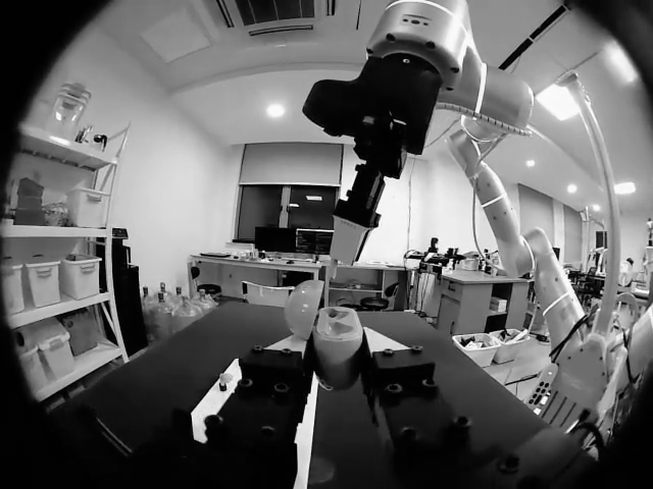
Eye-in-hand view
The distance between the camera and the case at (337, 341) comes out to 0.10 m.
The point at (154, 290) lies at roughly 1.61 m from the camera.
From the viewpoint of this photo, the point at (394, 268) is 2.49 m away.
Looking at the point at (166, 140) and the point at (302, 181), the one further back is the point at (302, 181).
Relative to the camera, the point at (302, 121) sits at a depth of 2.33 m.
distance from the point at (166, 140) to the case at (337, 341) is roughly 2.63 m
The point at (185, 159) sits 1.94 m from the camera.
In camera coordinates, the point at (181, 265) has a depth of 2.10 m.
